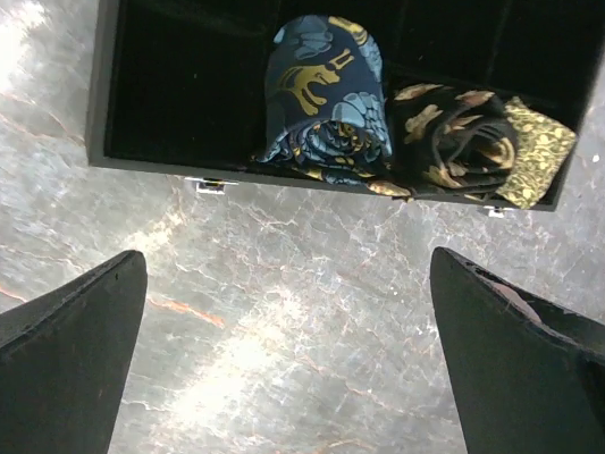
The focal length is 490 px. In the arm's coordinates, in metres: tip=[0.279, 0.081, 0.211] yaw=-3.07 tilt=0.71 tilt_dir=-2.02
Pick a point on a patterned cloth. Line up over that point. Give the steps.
Patterned cloth: pixel (547, 140)
Going straight down, the gripper lands at: (191, 172)
Error right in the picture: about 0.259 m
Error up in the picture: about 0.001 m
Picture right, in the arm's axes = (cos(yaw), sin(yaw)) = (cos(-3.07), sin(-3.07)) = (-0.997, -0.072)
Picture up, in the arm's axes = (-sin(yaw), cos(yaw)) = (0.072, -0.997)
Move = error right * picture right + error up * picture up = 0.259 * (-0.997, -0.072) + 0.001 * (0.072, -0.997) = (-0.258, -0.020) m
New position = tip + move = (0.279, 0.081) + (-0.258, -0.020) = (0.021, 0.061) m
Distance to move = sqrt((-0.258)^2 + (-0.020)^2) = 0.259 m
Lined up to begin with (within 0.02 m)? 0.259 >= 0.02, so no
